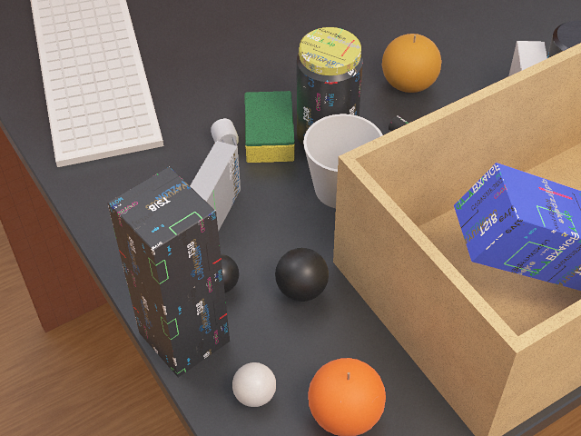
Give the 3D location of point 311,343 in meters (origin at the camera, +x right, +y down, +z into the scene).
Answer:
(0.022, 0.130, 0.955)

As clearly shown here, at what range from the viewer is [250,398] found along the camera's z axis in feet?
2.894

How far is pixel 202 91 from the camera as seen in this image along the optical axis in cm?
120.0

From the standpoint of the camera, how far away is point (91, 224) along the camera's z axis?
1058 mm

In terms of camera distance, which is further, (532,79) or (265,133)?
(265,133)

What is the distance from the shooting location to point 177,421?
75.29 inches

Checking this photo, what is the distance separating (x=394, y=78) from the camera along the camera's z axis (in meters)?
1.162

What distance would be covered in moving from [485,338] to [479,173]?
0.998 ft

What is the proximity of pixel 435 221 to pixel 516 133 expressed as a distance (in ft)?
0.439

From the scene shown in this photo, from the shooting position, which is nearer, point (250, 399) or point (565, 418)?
point (250, 399)

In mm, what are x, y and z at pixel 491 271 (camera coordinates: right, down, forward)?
(220, 58, 1009)

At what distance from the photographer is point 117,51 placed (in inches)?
48.45

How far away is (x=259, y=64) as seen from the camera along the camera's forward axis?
4.044 feet

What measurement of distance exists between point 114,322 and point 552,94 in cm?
131.0

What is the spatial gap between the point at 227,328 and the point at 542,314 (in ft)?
1.088

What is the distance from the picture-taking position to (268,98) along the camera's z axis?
3.739ft

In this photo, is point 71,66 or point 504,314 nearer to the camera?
point 504,314

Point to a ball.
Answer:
(301, 274)
